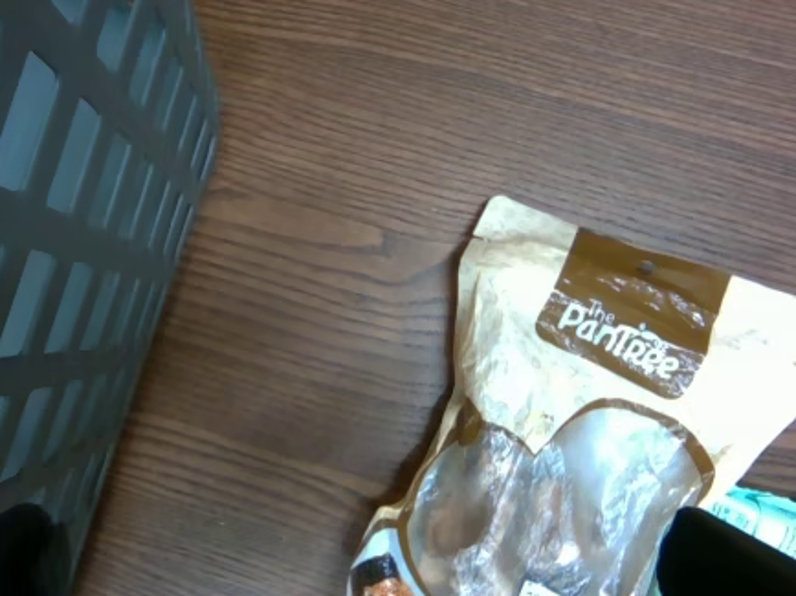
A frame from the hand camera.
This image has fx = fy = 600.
The real width of the label @ (628, 316) is roughly 7.0 cm.
The photo places the label @ (628, 316) at a depth of 26.1 cm.
As far as I can tell, the snack pouch @ (637, 358) is 25.9 cm from the camera.
